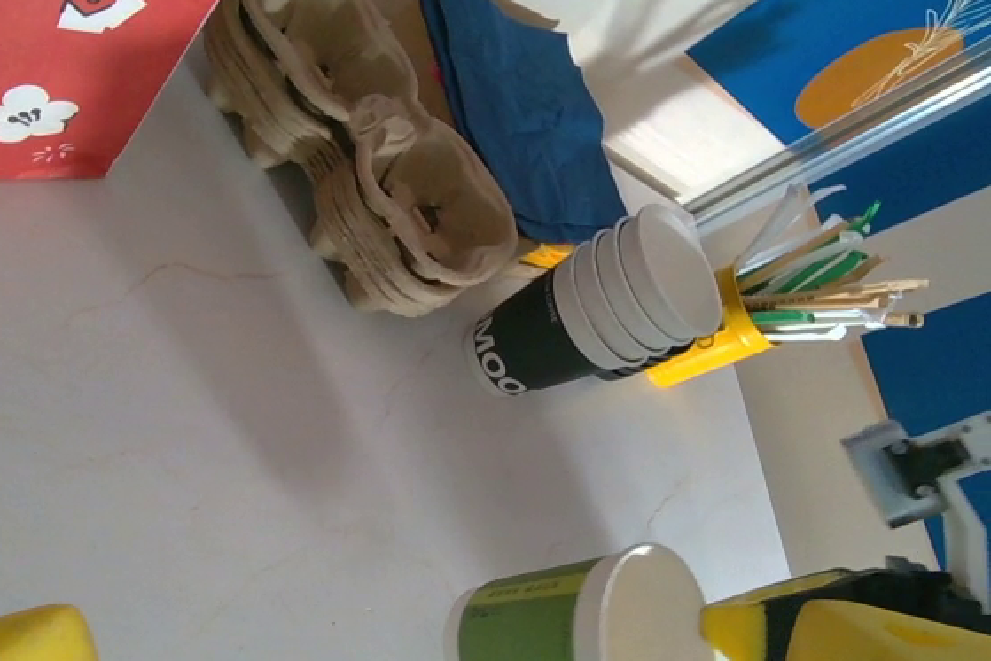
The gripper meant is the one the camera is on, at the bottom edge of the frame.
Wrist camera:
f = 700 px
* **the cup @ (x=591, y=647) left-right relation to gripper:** right
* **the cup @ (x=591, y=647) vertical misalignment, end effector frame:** down by 15 cm
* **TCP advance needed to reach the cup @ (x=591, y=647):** 14 cm
